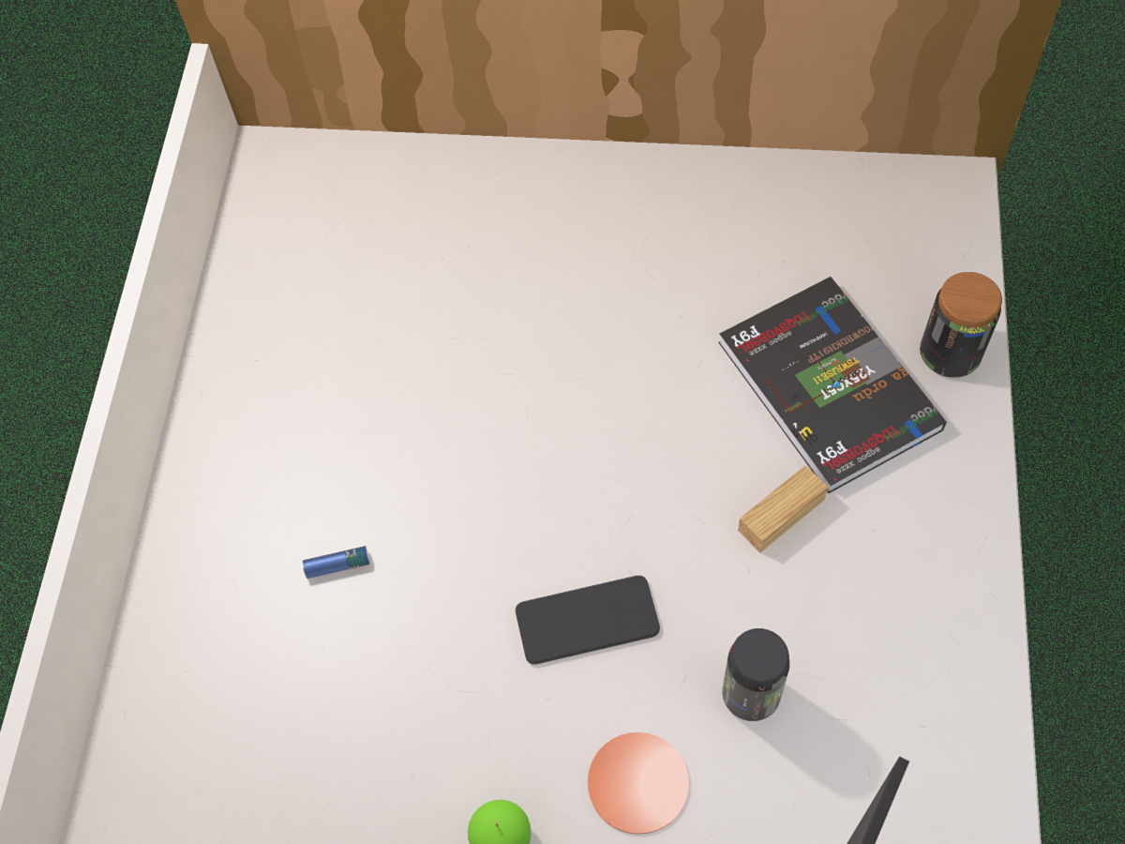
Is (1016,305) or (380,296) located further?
(1016,305)

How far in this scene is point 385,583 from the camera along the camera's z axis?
155.9 centimetres

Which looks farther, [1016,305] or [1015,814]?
[1016,305]

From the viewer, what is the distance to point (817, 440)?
5.233 feet

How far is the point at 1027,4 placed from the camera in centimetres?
156.6

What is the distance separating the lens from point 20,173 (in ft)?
9.69

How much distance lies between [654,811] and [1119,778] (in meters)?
1.17

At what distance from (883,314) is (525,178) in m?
0.48

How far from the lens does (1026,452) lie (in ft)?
8.38

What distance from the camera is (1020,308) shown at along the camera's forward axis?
8.842 ft

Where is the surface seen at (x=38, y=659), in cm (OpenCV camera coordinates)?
(-50.0, 22.7, 137.5)

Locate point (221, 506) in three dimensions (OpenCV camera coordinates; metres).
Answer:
(-0.382, 0.095, 1.611)

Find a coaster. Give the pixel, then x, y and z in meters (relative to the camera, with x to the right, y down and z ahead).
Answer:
(637, 783), at (0.076, 0.362, 1.440)

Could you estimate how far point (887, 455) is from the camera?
5.220 ft

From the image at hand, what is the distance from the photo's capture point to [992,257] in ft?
5.66

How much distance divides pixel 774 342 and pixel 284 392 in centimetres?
57.2

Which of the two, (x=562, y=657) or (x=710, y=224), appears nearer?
(x=562, y=657)

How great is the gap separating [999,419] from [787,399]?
0.789ft

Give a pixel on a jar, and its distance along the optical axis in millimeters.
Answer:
(756,674), 1366 millimeters
